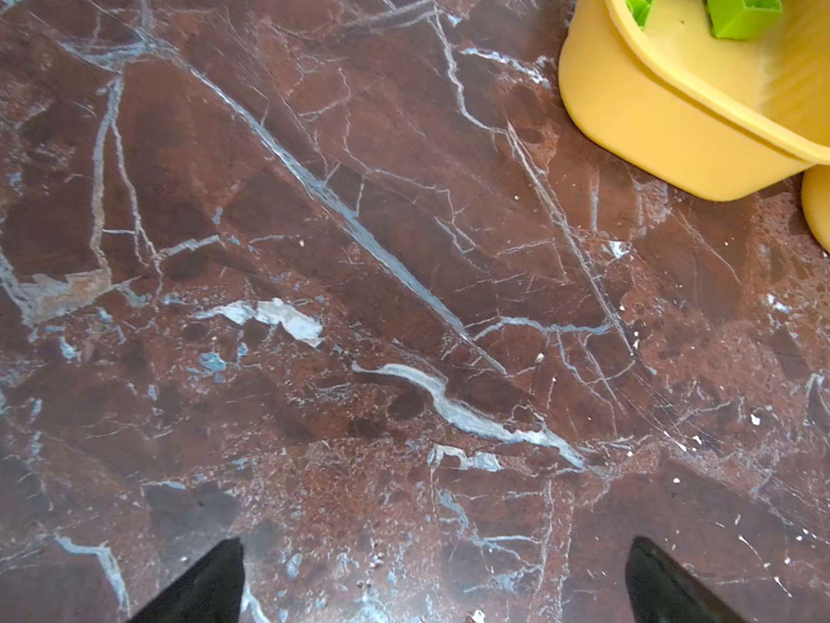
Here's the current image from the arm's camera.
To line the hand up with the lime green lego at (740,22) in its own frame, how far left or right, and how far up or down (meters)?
Shift 0.199 m to the right and 0.148 m up.
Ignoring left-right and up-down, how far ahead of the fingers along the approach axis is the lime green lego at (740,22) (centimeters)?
24.2 cm or so.
